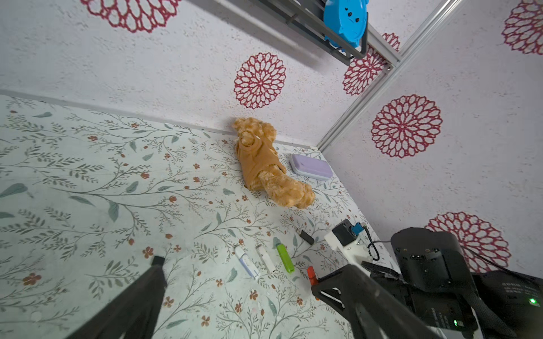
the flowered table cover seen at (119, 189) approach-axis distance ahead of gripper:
0.243 metres
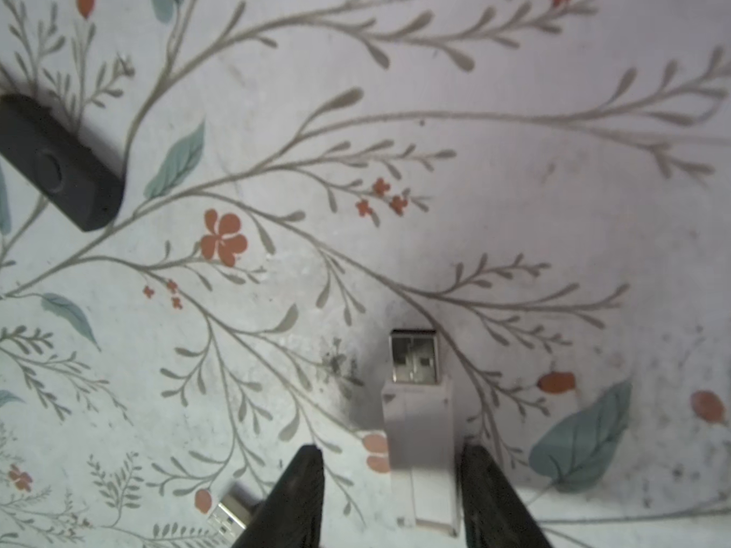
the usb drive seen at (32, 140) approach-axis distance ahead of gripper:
0.041 metres
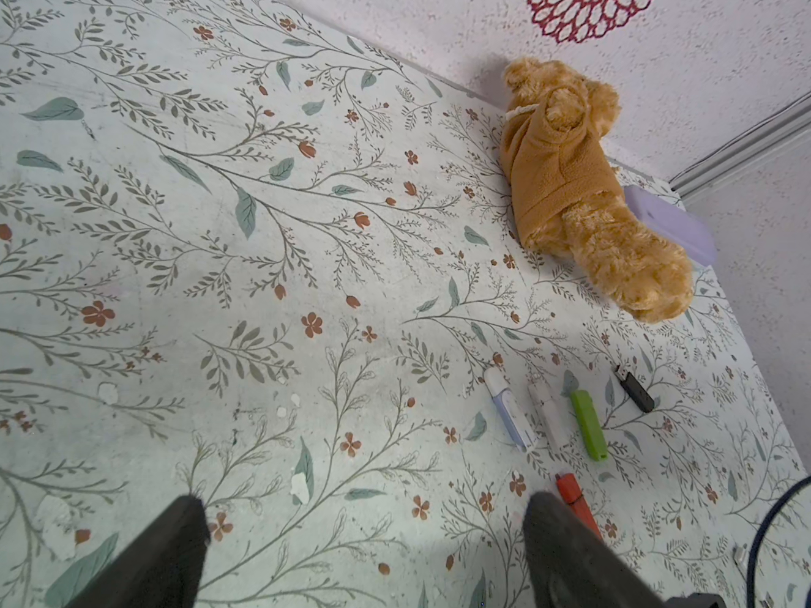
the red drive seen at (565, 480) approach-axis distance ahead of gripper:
0.179 metres
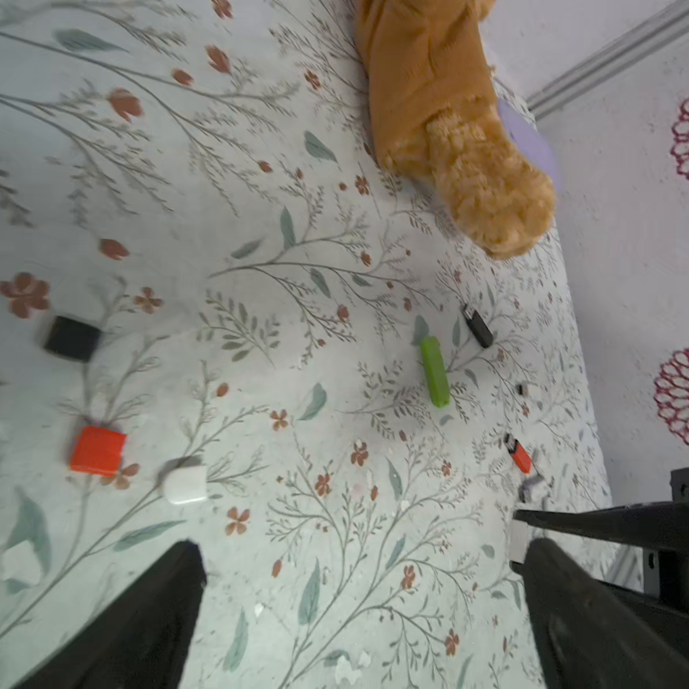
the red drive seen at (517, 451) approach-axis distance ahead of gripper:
0.270 metres
